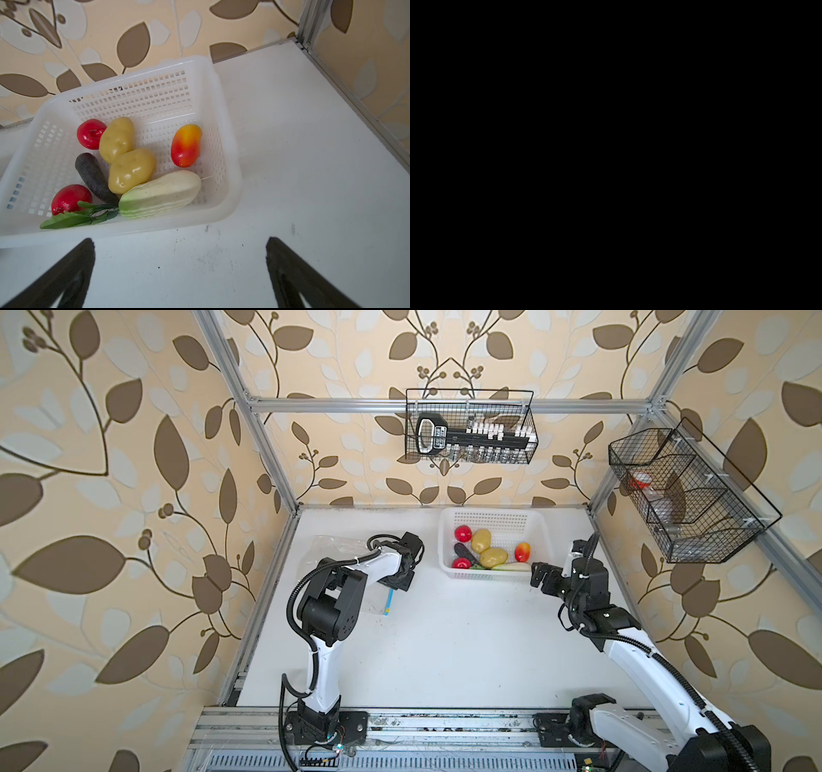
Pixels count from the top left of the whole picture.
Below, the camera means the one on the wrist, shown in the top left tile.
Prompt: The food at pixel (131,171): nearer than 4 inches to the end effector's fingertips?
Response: No

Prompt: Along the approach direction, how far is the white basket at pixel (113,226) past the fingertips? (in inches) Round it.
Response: 3 inches

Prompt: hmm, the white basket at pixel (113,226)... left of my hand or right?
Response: Left

